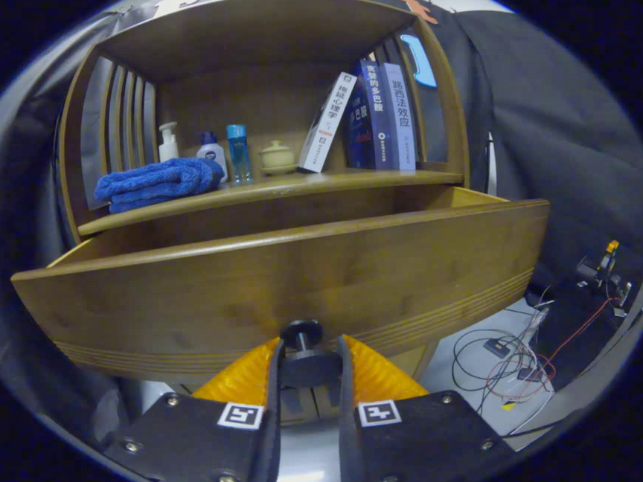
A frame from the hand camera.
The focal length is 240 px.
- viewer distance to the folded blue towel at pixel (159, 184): 26.0cm.
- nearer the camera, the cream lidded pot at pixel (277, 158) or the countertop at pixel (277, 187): The countertop.
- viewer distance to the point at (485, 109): 71.2cm.
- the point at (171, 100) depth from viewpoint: 42.9cm.
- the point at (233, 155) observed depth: 45.9cm.
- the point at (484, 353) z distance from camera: 59.7cm.
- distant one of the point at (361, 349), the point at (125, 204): The point at (125, 204).
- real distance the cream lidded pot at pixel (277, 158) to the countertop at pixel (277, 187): 24.8cm.
